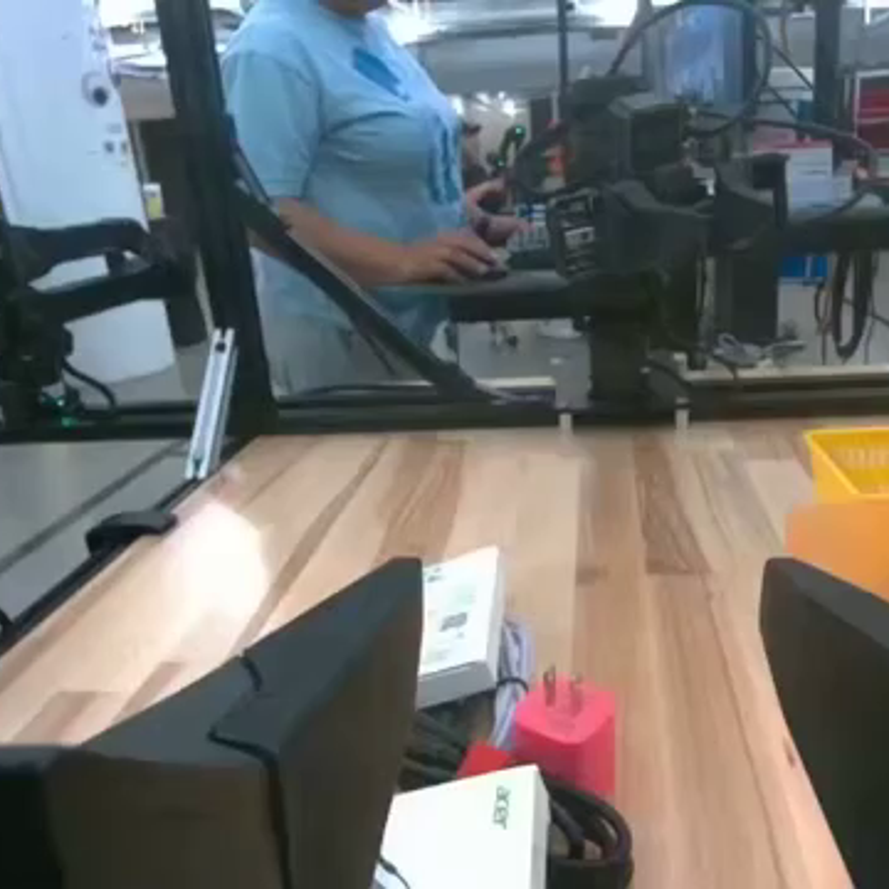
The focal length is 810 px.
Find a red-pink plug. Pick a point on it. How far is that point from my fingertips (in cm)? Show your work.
Where the fingertips would meet: pixel (599, 588), depth: about 10.9 cm
Red-pink plug: pixel (561, 732), depth: about 30.6 cm
Forward = object depth - fingertip depth = 30.6 - 10.9 = 19.7 cm
Right of the fingertips: about 0.5 cm
Down from the fingertips: about 8.8 cm
Total distance = sqrt(forward^2 + right^2 + down^2) = sqrt(19.7^2 + 0.5^2 + 8.8^2) = 21.6 cm
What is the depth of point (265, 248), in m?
0.738
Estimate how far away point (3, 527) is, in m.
2.711
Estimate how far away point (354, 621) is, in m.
0.084
